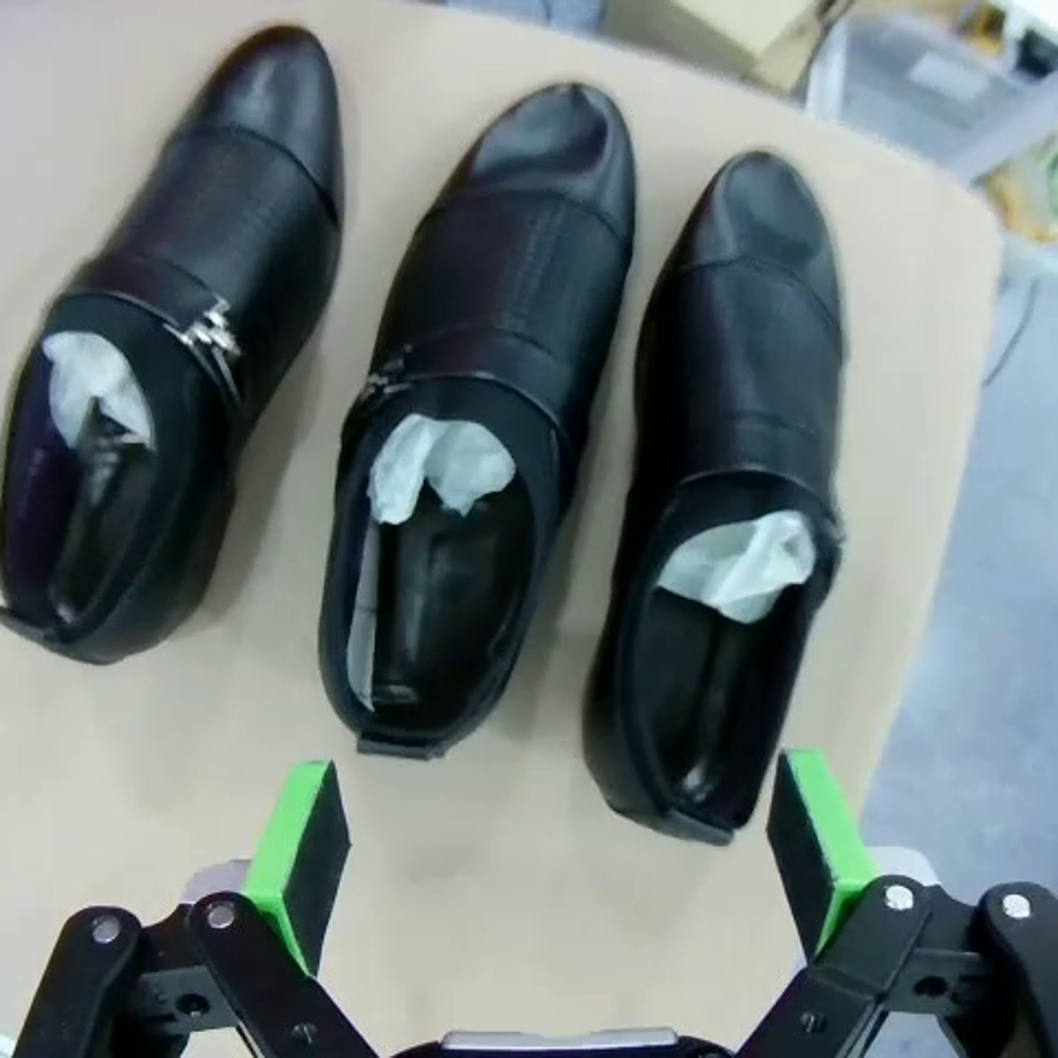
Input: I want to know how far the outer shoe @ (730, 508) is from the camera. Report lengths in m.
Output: 0.238 m, roughly.
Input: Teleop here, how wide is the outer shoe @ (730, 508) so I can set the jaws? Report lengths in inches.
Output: 2.7 in wide.
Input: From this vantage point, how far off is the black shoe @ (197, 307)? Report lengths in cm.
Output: 24.0 cm or so.
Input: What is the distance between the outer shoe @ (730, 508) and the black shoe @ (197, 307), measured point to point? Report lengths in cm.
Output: 18.4 cm or so.
